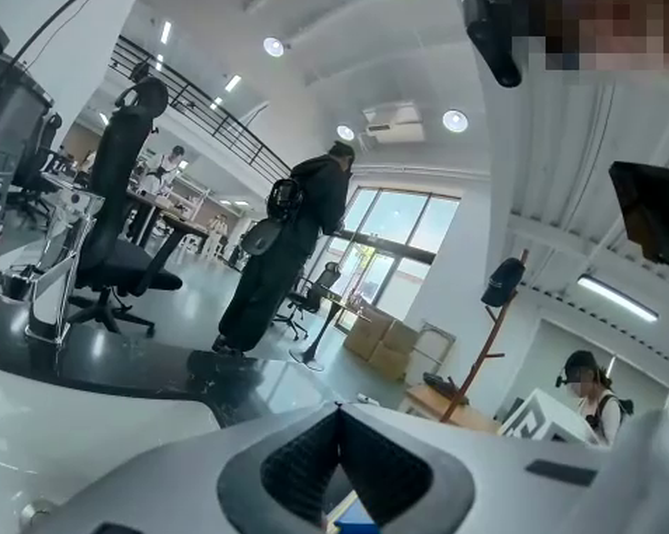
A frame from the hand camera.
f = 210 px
depth from camera for pixel [499, 387]
1: 1.80 m
2: 1.20 m
3: 2.72 m
4: 0.79 m
Answer: 3
Pixel [466, 223] or pixel [413, 337], which one's closer?
1: pixel [466, 223]
2: pixel [413, 337]
Answer: 2
Which sits further from the lens, pixel [389, 316] or pixel [305, 177]?
1: pixel [305, 177]
2: pixel [389, 316]
Answer: 2
Tell which is farther away: pixel [291, 323] or pixel [295, 400].
1: pixel [295, 400]
2: pixel [291, 323]
Answer: 2
How far do you reckon pixel [389, 316] is from pixel [413, 337]?
1: 0.82 m
2: 0.58 m
3: 1.18 m
4: 1.68 m
Answer: 2
Measure how far pixel [466, 223] and pixel [291, 323] are from each other.
1: 4.10 m
2: 8.31 m
Answer: 1
For the log: distance between pixel [305, 177] and pixel [295, 400]?
1: 1.29 m
2: 2.79 m
Answer: 1
